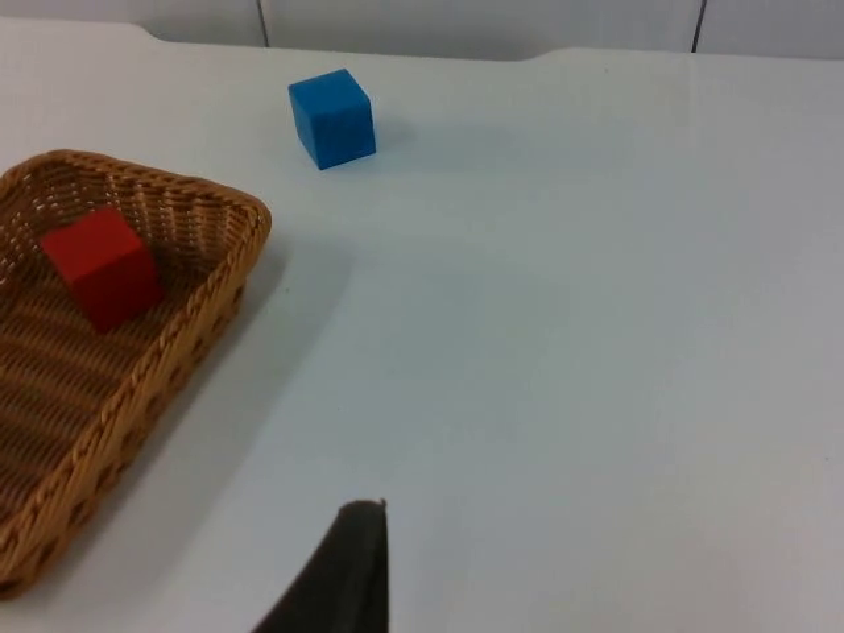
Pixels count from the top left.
Would a 2.5 cm slot accommodate the red cube at [100, 257] widthwise? -> No
what is distance of the red cube at [100, 257] to the camera -> 48.8 cm
Of the blue cube at [332, 108] and the wicker basket at [83, 394], which has the smaller depth? -> The wicker basket
